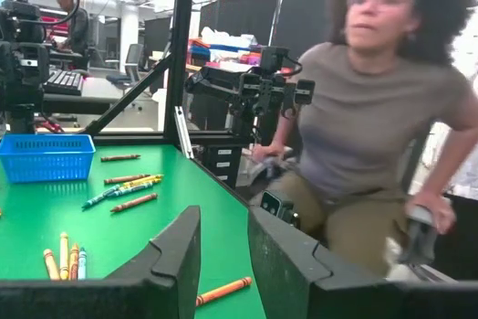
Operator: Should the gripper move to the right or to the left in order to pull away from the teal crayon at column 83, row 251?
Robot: right
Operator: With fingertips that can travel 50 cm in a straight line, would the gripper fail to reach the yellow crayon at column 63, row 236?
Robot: no
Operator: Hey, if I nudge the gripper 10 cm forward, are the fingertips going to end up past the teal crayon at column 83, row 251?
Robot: no
